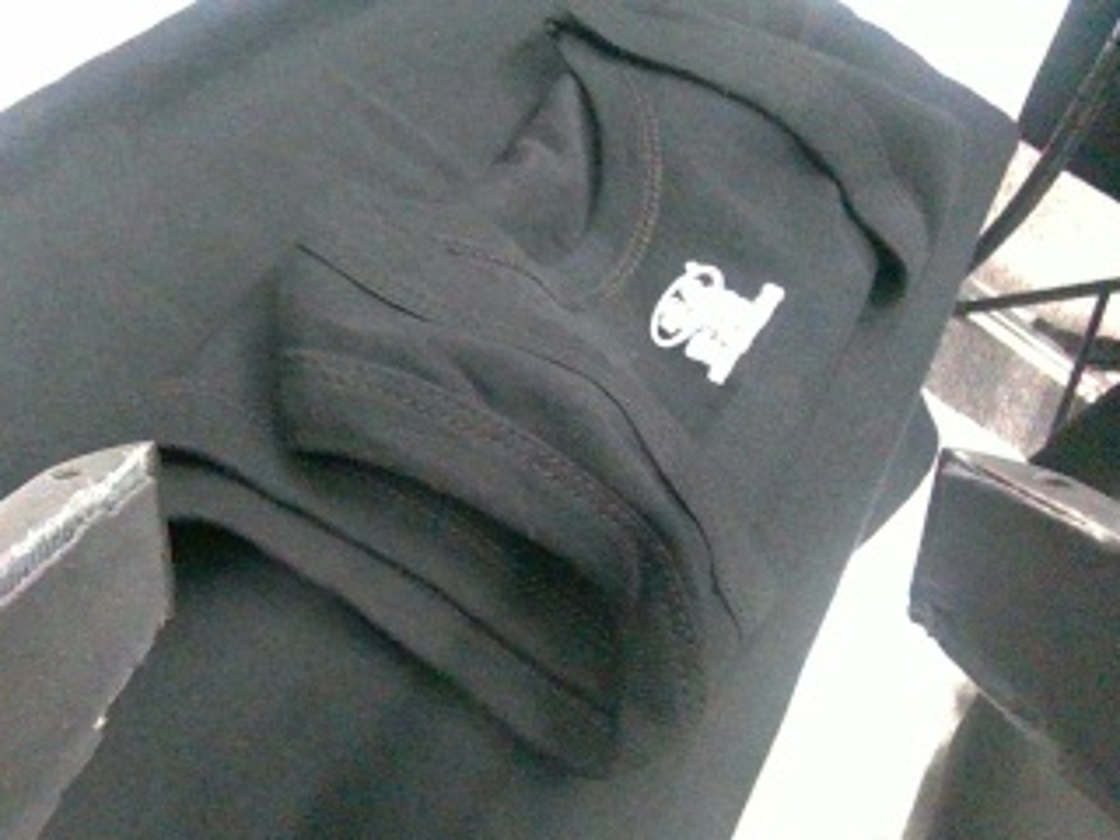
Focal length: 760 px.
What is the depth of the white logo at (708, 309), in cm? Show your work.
Real span ~ 2.4 cm
Opposite edges: (673, 284), (753, 341)
Span in pixels = sqrt((753 - 673)**2 + (341 - 284)**2) = 98 px
Distance from the camera = focal length * real span / span in pixels = 760 * 2.4 / 98 = 18.6 cm
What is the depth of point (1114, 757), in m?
0.066
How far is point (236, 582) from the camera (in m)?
0.143
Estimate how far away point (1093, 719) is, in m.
0.067
